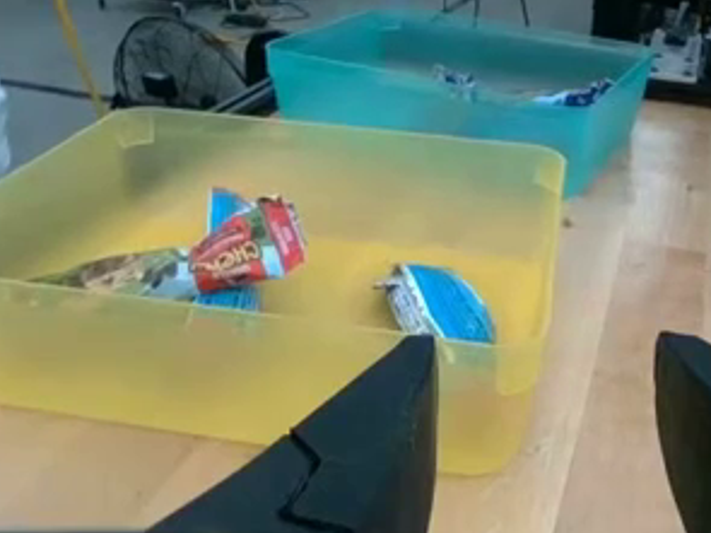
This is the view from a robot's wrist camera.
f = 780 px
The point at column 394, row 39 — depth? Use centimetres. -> Roughly 71.7 cm from the viewpoint.
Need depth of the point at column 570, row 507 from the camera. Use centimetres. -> Around 29.5 cm.
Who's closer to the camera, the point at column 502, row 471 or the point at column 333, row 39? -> Closer: the point at column 502, row 471
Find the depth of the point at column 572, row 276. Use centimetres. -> 43.9 cm, roughly.
